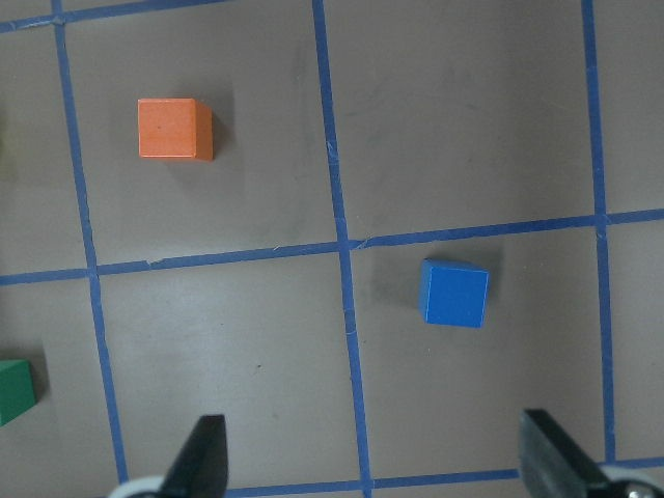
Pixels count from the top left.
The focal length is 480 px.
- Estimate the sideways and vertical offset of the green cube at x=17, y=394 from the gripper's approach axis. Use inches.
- You'd move 12.5 inches left and 4.5 inches down.
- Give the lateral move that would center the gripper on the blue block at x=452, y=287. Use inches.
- About 3.4 inches right.
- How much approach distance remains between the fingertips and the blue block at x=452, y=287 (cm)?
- Around 24.2 centimetres to go.
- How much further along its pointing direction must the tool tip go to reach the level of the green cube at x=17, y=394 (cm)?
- Approximately 28.8 centimetres.
